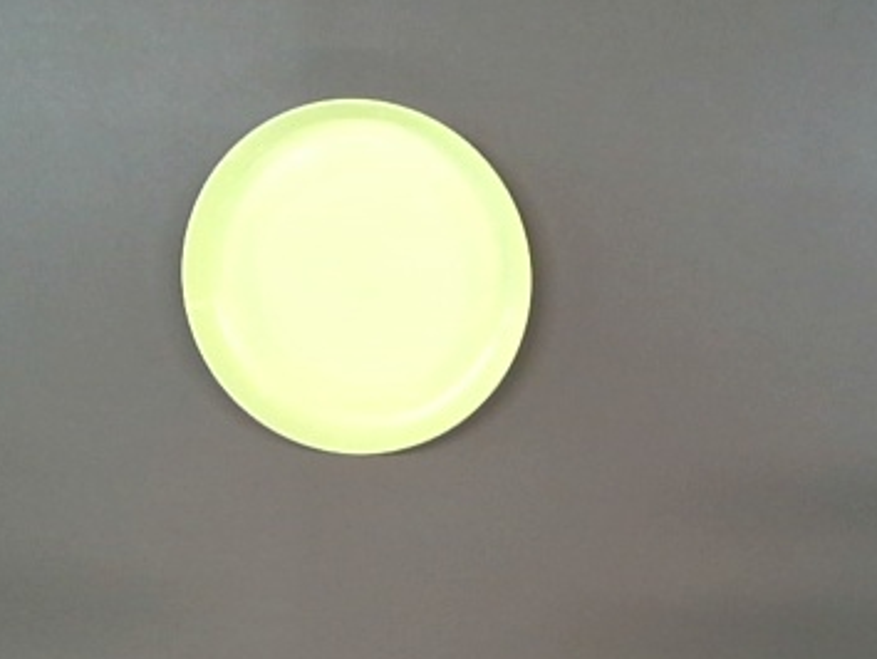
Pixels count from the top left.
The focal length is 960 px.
the yellow plate physical width: 18.4 centimetres
the yellow plate depth from viewpoint: 51.2 centimetres
